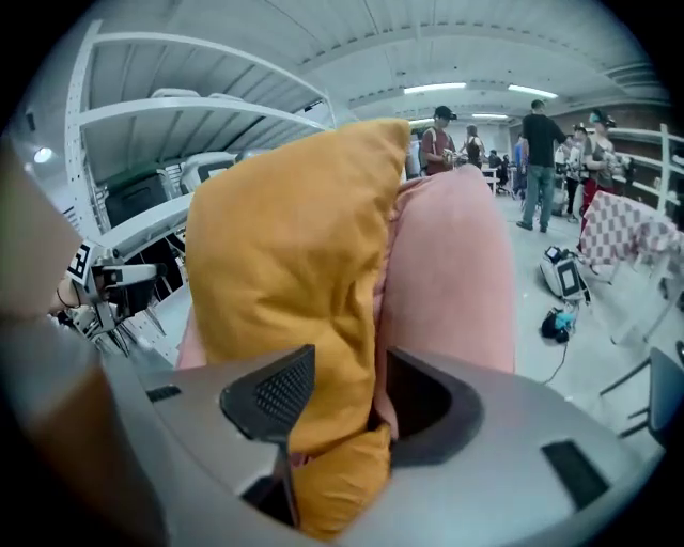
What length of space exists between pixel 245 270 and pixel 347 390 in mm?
132

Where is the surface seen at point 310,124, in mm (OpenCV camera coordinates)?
(-300, -1188, 1013)

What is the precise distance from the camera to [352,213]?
0.107 metres

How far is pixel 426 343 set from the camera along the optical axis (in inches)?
4.81

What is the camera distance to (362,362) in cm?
12.7

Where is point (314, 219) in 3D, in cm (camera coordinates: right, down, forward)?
(-2.2, -3.6, 10.5)

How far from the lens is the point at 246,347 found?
0.391ft

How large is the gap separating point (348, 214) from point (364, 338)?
9.6cm

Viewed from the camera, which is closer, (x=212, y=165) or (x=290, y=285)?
(x=290, y=285)

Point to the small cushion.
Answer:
[331, 482]

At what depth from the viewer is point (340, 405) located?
12.9cm

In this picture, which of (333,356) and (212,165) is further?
(212,165)

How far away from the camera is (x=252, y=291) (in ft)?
0.344

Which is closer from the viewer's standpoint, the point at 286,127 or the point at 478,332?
the point at 478,332

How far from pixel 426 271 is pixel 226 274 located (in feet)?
0.531

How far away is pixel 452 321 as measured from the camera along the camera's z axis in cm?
11.1

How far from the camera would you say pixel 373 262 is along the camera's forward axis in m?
0.129

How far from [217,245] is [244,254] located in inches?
0.98
